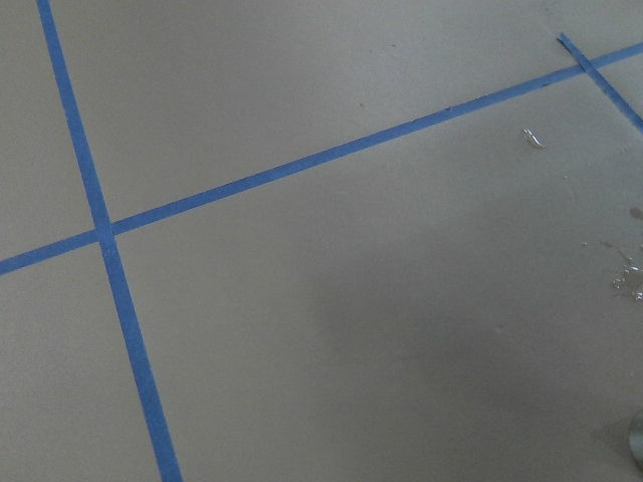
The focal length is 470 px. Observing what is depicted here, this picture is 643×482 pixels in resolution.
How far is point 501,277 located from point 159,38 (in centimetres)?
33.1

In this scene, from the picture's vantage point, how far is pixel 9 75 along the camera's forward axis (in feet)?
1.206

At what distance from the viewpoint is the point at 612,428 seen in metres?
0.273

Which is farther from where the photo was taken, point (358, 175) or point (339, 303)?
point (358, 175)

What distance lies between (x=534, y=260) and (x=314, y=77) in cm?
21.8

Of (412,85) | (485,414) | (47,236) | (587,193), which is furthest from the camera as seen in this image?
(412,85)

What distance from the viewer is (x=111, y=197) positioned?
325 millimetres

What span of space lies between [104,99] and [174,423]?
9.79 inches

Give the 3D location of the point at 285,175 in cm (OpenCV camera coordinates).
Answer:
(-2.6, -5.0, 33.8)

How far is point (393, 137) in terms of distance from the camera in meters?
0.356

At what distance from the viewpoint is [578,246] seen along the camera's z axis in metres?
0.322

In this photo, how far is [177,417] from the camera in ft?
0.875

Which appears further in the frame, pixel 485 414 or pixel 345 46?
pixel 345 46

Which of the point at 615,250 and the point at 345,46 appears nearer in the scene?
the point at 615,250

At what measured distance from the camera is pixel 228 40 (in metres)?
0.392

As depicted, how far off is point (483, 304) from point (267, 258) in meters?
0.144

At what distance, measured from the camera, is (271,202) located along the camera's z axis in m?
0.328

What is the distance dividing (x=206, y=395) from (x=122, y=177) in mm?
166

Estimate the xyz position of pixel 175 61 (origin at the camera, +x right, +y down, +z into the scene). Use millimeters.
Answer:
(-119, -148, 380)

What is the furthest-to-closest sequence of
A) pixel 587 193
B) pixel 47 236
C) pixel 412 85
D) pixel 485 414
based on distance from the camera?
1. pixel 412 85
2. pixel 587 193
3. pixel 47 236
4. pixel 485 414

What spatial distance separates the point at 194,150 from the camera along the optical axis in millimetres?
344

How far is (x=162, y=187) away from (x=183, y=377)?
134 mm

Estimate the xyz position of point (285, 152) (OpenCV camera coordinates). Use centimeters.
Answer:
(-2.7, -6.8, 34.7)
